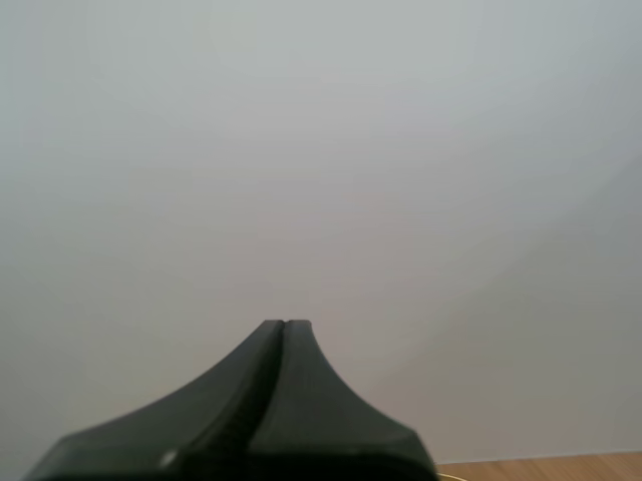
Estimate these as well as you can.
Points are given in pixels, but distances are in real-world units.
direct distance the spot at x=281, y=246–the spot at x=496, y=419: 35.8 cm
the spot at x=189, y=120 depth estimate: 46.5 cm
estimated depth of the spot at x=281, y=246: 48.5 cm
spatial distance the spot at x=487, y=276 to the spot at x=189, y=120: 41.1 cm
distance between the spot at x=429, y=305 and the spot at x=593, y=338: 21.4 cm
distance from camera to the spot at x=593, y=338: 49.2 cm
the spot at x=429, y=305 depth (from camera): 49.2 cm
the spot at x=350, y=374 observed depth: 50.2 cm
